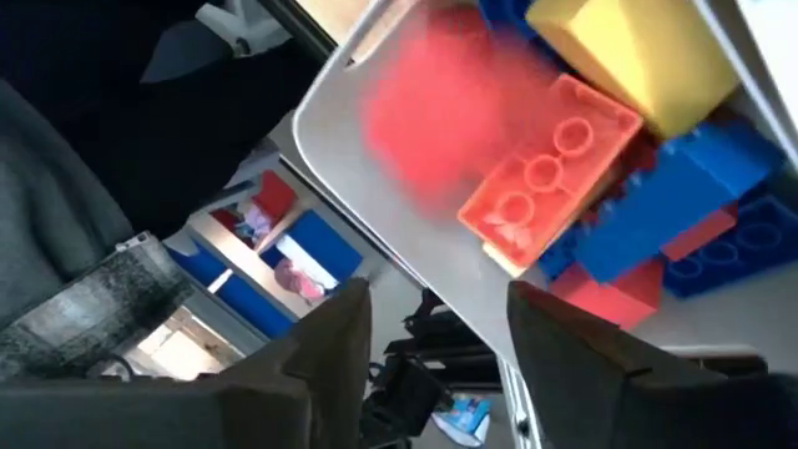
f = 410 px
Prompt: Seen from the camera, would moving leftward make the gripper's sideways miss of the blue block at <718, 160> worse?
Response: Yes

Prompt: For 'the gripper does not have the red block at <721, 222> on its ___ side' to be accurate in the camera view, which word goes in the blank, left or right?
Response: Left

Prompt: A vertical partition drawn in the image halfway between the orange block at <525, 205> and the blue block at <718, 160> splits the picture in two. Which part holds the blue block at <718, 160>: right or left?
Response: Right

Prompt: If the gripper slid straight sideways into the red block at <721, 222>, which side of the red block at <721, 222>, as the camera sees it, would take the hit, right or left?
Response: Left

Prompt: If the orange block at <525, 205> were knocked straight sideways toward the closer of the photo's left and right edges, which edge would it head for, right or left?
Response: Right

